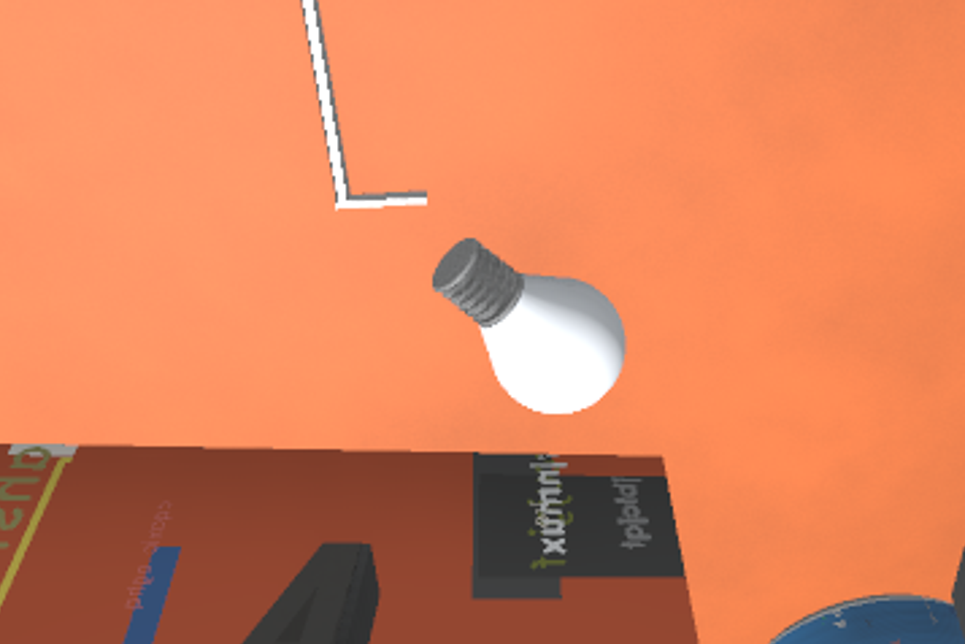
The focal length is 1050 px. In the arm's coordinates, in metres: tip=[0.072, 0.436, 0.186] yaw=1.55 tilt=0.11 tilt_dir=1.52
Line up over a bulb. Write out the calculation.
Bulb: at (536, 328)
Going straight down, the gripper lands at: (581, 85)
Offset right in the image ≈ -0.012 m
Offset up in the image ≈ -0.043 m
Image right, in the arm's axes = (cos(yaw), sin(yaw)) = (cos(1.55), sin(1.55)) = (0.021, 1.000)
Image up, in the arm's axes = (-sin(yaw), cos(yaw)) = (-1.000, 0.021)
Move = offset right · image right + offset up · image up = -0.012 · (0.021, 1.000) + (-0.043) · (-1.000, 0.021) = (0.043, -0.013) m
New position = tip + move = (0.072, 0.436) + (0.043, -0.013) = (0.115, 0.423) m
Length of the move = √(0.043² + (-0.013)²) = 0.045 m
Already lined up (within 0.02 m)? 0.045 ≥ 0.02, so no
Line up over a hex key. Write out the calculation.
Hex key: at (331, 112)
Going straight down, the gripper lands at: (581, 85)
Offset right in the image ≈ -0.050 m
Offset up in the image ≈ -0.001 m
Image right, in the arm's axes = (cos(yaw), sin(yaw)) = (cos(1.55), sin(1.55)) = (0.021, 1.000)
Image up, in the arm's axes = (-sin(yaw), cos(yaw)) = (-1.000, 0.021)
Move = offset right · image right + offset up · image up = -0.050 · (0.021, 1.000) + (-0.001) · (-1.000, 0.021) = (0.000, -0.050) m
New position = tip + move = (0.072, 0.436) + (0.000, -0.050) = (0.072, 0.386) m
Length of the move = √(0.000² + (-0.050)²) = 0.050 m
Already lined up (within 0.02 m)? 0.050 ≥ 0.02, so no
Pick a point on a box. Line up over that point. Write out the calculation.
Box: at (228, 531)
Going straight down, the gripper lands at: (581, 85)
Offset right in the image ≈ -0.084 m
Offset up in the image ≈ -0.093 m
Image right, in the arm's axes = (cos(yaw), sin(yaw)) = (cos(1.55), sin(1.55)) = (0.021, 1.000)
Image up, in the arm's axes = (-sin(yaw), cos(yaw)) = (-1.000, 0.021)
Move = offset right · image right + offset up · image up = -0.084 · (0.021, 1.000) + (-0.093) · (-1.000, 0.021) = (0.091, -0.086) m
New position = tip + move = (0.072, 0.436) + (0.091, -0.086) = (0.163, 0.350) m
Length of the move = √(0.091² + (-0.086)²) = 0.125 m
Already lined up (within 0.02 m)? 0.125 ≥ 0.02, so no
